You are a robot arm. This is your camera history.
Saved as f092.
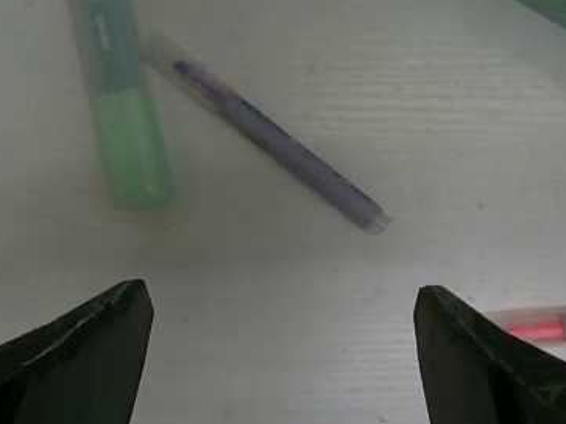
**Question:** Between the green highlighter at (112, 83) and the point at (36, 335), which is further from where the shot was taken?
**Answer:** the green highlighter at (112, 83)

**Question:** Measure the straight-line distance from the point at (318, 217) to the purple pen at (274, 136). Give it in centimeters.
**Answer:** roughly 3.8 cm

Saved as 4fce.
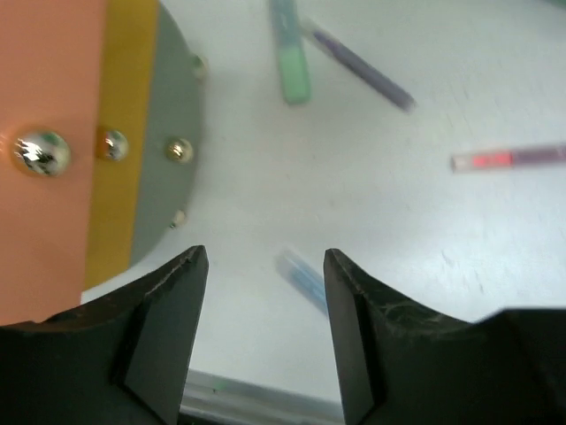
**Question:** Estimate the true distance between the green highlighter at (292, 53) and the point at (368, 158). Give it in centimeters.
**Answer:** roughly 11.3 cm

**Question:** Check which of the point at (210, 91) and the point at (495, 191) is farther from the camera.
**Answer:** the point at (210, 91)

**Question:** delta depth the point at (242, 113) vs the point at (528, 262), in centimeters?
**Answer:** roughly 6.7 cm

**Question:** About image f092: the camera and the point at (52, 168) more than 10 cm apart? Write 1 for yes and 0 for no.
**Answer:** 1

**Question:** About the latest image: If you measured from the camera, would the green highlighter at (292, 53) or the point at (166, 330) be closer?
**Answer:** the point at (166, 330)

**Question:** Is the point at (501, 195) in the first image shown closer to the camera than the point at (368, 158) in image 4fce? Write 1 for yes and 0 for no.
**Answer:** 1

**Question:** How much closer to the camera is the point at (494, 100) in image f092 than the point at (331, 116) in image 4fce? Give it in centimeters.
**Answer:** 6.6 cm

